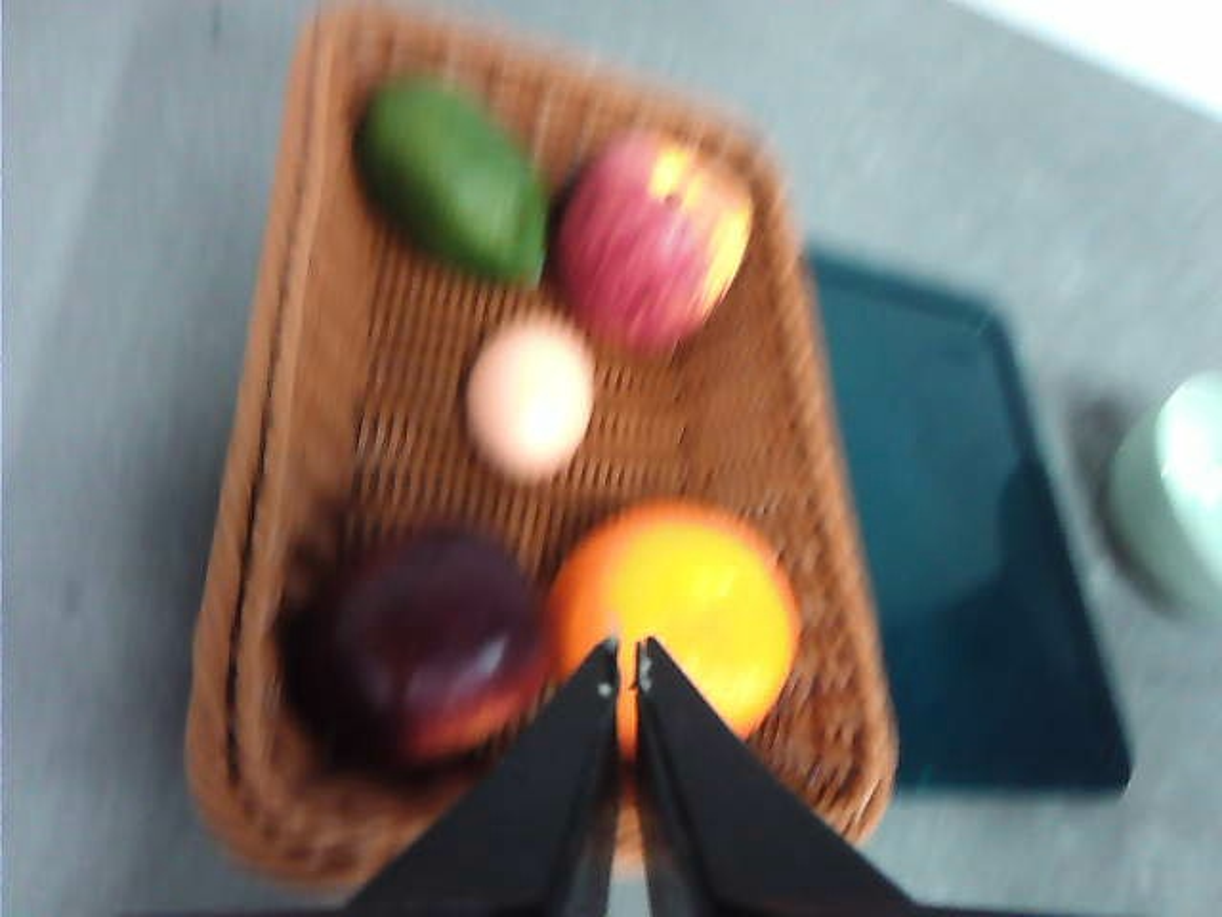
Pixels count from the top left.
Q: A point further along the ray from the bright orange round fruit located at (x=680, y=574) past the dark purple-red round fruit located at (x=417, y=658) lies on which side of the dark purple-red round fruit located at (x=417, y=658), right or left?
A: left
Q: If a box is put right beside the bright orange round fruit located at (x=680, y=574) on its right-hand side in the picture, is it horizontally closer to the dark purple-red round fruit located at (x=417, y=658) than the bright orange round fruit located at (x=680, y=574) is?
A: no
